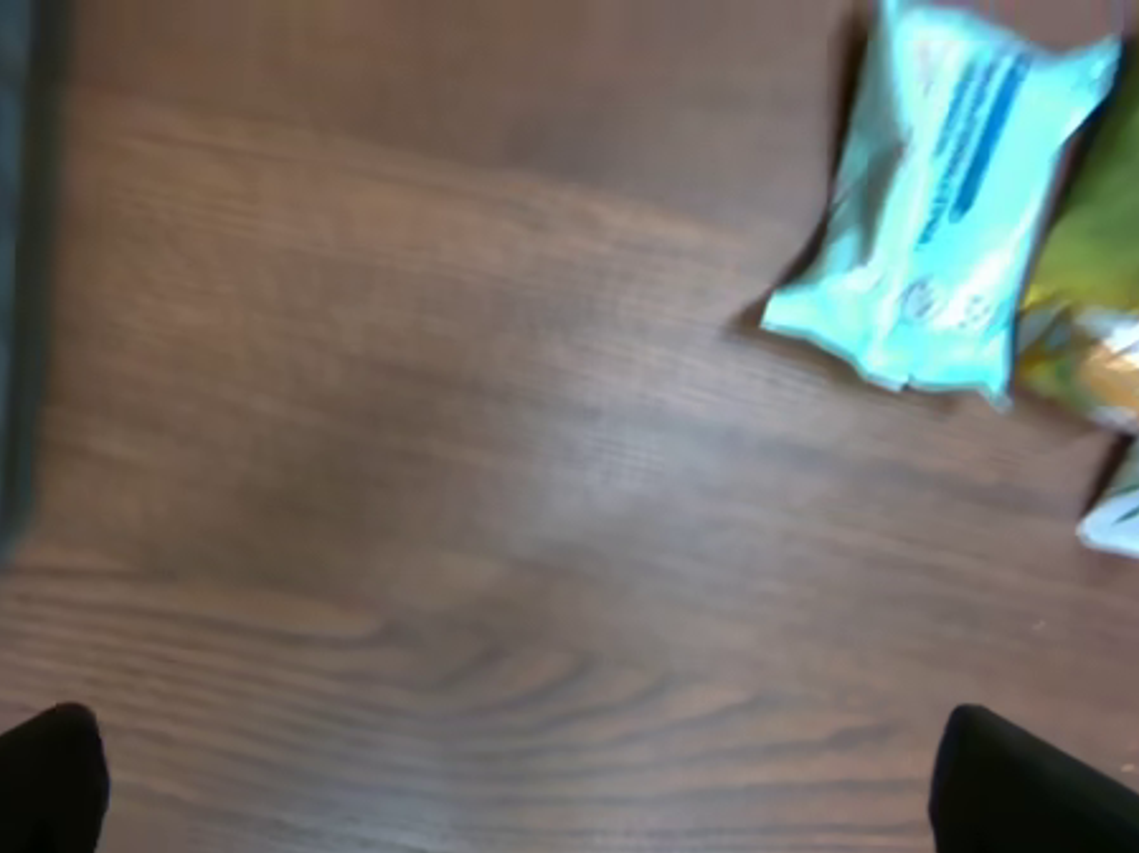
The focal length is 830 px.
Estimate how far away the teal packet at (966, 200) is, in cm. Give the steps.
Real size: about 6.5 cm
Edge pixels: (839, 159), (1042, 225)
Size in the image = sqrt((1042 - 839)^2 + (225 - 159)^2) = 213 px
Distance = focal length * real size / size in the image = 830 * 6.5 / 213 = 25.3 cm
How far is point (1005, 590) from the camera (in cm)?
28.7
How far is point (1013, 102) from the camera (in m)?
0.252
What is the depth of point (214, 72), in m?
0.294
